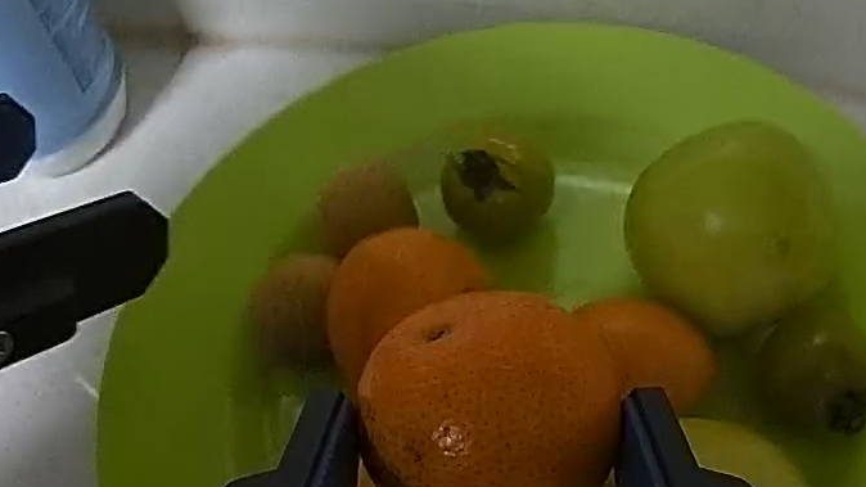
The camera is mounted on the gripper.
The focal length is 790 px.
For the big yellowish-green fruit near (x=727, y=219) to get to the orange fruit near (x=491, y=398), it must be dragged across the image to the left.
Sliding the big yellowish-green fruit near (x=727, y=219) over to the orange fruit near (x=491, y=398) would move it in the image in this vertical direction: down.
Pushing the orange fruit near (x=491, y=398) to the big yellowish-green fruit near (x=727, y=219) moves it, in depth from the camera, farther
